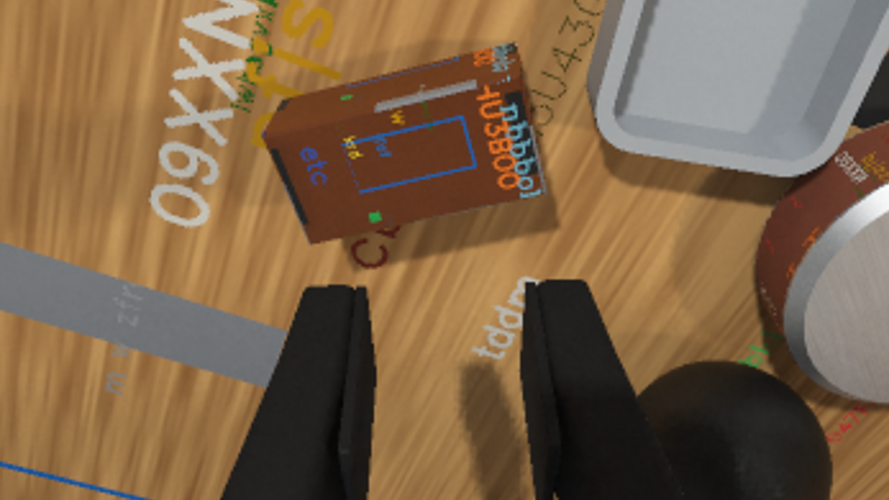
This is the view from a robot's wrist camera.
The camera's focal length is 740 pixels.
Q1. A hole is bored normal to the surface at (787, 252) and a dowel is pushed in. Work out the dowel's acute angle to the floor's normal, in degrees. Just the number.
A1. 90

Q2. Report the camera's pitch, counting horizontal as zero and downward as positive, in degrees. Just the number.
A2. 58

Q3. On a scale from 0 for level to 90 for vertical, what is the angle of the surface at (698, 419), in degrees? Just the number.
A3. 75

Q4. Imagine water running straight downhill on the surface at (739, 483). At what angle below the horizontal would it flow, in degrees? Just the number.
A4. 39

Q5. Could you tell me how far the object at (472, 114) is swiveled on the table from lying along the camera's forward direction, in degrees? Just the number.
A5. 72

